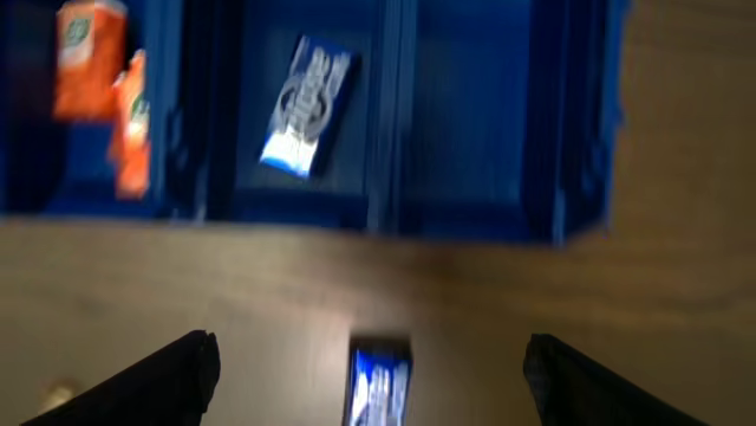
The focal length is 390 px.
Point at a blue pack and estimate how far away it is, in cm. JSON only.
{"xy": [313, 92], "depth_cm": 21.7}
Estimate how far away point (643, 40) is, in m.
0.258
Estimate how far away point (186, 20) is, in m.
0.169
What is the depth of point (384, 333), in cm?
25.1
